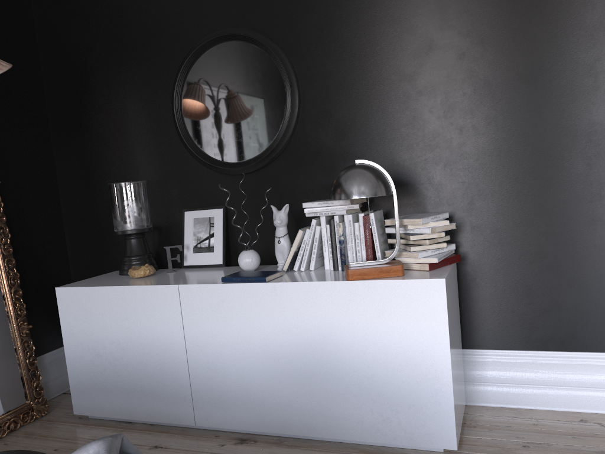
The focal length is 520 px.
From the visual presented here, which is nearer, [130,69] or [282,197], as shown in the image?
[282,197]

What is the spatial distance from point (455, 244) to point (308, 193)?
3.17ft

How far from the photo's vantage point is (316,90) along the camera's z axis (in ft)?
10.5

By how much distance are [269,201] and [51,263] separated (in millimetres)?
1813

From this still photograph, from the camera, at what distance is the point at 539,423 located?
2.78 meters

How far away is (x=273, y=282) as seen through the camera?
2767 millimetres

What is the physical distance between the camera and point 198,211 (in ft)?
11.8

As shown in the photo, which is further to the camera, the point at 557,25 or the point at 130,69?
the point at 130,69

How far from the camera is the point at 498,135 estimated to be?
113 inches

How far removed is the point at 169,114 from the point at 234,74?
577mm

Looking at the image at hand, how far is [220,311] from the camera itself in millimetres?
2891

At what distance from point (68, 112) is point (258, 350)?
2.42 m

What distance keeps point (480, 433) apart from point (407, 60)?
2.07 metres

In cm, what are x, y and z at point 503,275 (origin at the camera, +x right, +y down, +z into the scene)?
(113, 22, 295)

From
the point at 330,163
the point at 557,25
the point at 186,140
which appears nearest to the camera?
the point at 557,25

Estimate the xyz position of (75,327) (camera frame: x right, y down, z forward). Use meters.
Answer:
(-1.43, 0.56, 3.29)

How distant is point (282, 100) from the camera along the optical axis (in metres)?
3.26

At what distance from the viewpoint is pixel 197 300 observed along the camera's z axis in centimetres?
293

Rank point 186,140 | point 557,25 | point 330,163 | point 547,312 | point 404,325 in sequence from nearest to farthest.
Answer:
1. point 404,325
2. point 557,25
3. point 547,312
4. point 330,163
5. point 186,140

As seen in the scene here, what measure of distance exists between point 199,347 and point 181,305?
263mm

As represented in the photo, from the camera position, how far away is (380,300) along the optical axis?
2550 mm

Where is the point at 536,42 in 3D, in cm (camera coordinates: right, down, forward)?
(122, -102, 274)

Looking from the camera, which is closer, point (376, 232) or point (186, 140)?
point (376, 232)
